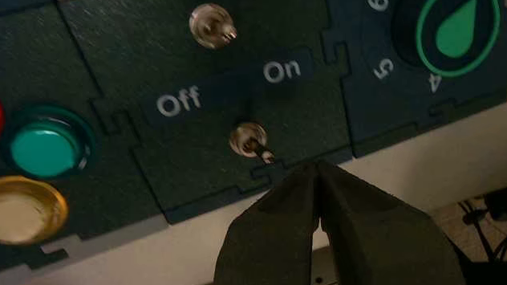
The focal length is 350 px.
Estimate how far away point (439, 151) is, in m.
0.317
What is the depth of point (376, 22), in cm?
16.1
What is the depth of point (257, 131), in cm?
16.2
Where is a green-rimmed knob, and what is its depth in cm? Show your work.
Location: (47, 147)
Opposite edges: (48, 106), (48, 177)
Size in pixels = 177 - 106 = 71 px
Real size ≈ 2.8 cm
Depth = focal length * real size / size in pixels = 350 * 2.8 / 71 = 13.8 cm
